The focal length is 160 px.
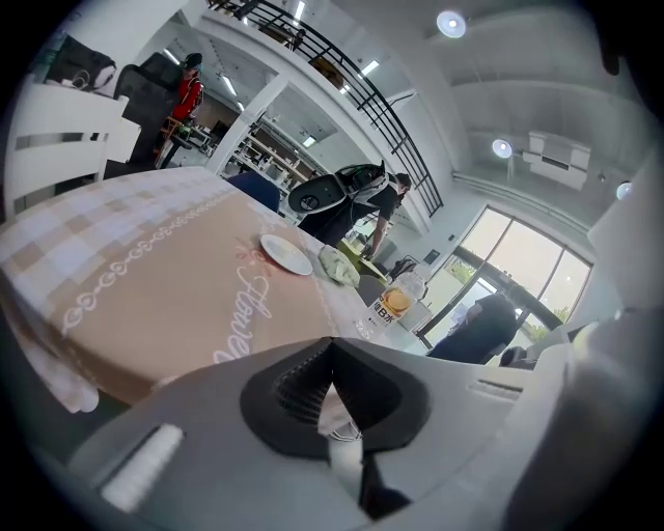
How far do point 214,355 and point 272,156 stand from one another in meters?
3.284

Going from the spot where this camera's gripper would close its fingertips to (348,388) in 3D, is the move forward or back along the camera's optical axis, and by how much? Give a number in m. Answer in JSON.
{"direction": "back", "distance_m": 0.028}

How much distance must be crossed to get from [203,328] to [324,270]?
0.395 meters

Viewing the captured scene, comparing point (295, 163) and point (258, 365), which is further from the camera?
point (295, 163)

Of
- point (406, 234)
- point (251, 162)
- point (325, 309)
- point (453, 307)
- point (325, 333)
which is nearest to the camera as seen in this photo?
point (325, 333)

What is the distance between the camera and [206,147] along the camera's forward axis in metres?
2.937

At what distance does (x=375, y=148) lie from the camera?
2.771 metres

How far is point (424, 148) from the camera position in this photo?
10.328 ft

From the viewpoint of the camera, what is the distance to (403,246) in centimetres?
469.1

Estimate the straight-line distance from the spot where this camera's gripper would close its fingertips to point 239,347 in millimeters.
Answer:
109

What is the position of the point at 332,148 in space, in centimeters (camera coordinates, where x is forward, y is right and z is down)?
(342.6, 1.8, -283.8)

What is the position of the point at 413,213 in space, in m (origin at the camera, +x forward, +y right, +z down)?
(3.948, 2.251, -1.358)

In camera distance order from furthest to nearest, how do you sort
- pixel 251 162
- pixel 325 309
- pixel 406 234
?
pixel 406 234 → pixel 251 162 → pixel 325 309

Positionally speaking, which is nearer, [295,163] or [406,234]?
[295,163]

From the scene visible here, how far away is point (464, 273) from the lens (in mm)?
3501

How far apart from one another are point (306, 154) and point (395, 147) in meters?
2.070

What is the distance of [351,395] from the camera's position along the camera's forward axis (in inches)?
3.14

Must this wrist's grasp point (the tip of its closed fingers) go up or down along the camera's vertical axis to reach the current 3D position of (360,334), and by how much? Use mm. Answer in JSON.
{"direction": "down", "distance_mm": 103}

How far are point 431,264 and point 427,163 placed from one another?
2.777m

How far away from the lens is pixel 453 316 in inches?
133.36

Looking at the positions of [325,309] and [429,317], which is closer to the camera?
[325,309]

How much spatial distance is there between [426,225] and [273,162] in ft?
14.508

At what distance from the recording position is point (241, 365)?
0.064 metres

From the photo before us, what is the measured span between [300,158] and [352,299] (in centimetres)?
339.1

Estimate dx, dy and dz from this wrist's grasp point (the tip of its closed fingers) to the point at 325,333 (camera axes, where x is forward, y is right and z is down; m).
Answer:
(0.138, -0.019, 0.066)

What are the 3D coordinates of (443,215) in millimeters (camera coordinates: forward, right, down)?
(4085, 3393, -1432)

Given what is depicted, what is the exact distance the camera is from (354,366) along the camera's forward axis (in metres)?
0.079
